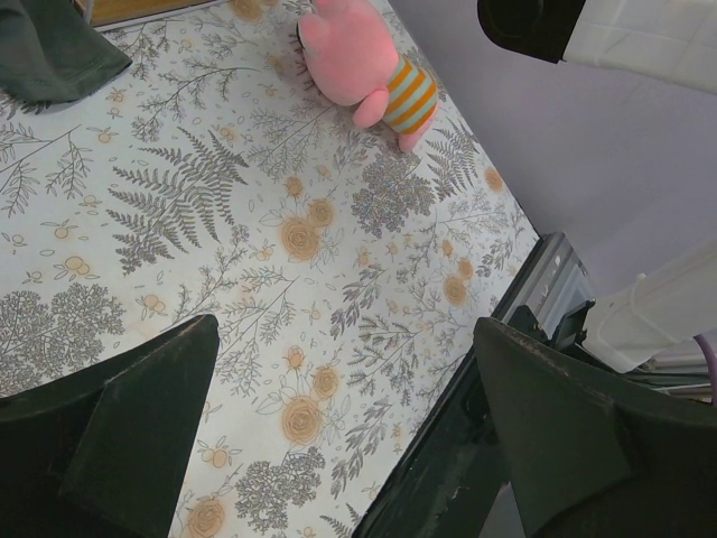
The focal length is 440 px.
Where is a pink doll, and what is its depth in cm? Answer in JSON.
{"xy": [354, 64], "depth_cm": 45.2}
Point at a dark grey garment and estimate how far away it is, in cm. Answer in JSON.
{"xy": [56, 61], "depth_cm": 34.1}
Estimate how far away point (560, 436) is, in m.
0.09
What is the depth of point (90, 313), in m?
0.32
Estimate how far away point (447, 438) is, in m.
0.48
